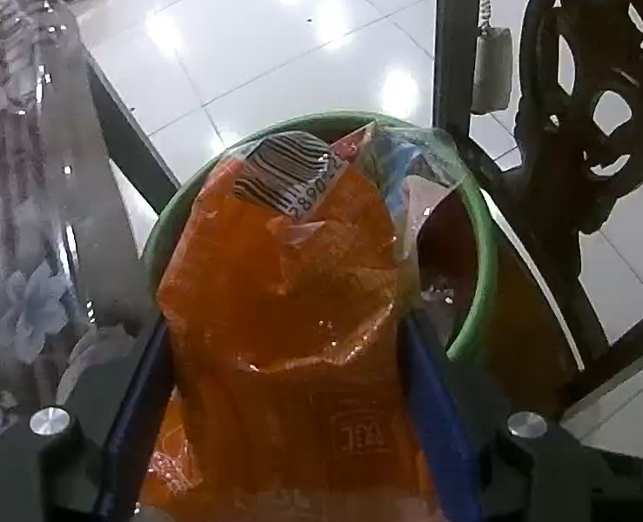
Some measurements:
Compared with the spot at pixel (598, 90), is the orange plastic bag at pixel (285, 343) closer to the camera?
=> yes
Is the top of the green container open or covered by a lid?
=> The green container's top is open, with no lid on it.
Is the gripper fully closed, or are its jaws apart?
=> jaws apart
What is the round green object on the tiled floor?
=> a bin or bucket
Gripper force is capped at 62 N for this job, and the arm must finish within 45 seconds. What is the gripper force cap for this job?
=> 62 N
